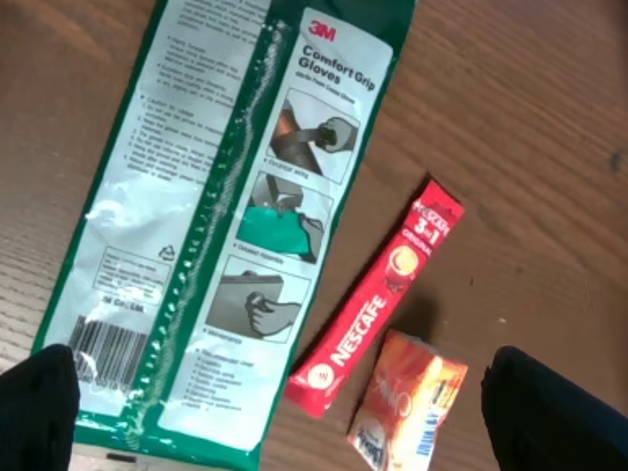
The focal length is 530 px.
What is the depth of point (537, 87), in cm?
35.3
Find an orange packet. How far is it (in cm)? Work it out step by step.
Position in the image: (415, 382)
Opposite edges: (366, 395), (439, 424)
Span in the image = sqrt((439 - 366)**2 + (424 - 395)**2) = 79 px
Physical span ~ 4.5 cm
Distance = focal length * physical span / span in the image = 530 * 4.5 / 79 = 30.2 cm
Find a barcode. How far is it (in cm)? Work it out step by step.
Position in the image: (106, 347)
Opposite edges: (69, 345), (137, 365)
Span in the image = sqrt((137 - 69)**2 + (365 - 345)**2) = 71 px
Physical span ~ 3.5 cm
Distance = focal length * physical span / span in the image = 530 * 3.5 / 71 = 26.1 cm
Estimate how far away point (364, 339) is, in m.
0.314
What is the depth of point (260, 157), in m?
0.284
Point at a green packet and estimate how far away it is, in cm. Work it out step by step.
Position in the image: (274, 39)
Opposite edges: (105, 155), (331, 233)
Span in the image = sqrt((331 - 105)**2 + (233 - 155)**2) = 239 px
Physical span ~ 12.9 cm
Distance = focal length * physical span / span in the image = 530 * 12.9 / 239 = 28.6 cm
